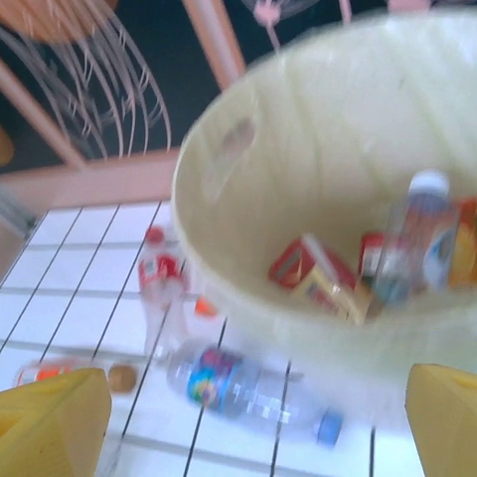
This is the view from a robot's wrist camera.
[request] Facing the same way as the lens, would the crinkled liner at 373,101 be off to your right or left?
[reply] right
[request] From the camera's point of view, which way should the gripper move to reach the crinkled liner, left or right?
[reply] right
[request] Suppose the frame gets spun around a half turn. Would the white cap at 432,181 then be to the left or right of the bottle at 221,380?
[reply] left
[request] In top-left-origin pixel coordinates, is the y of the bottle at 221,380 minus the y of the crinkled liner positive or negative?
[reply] positive
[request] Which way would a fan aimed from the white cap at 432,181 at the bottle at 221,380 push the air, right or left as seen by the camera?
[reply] left
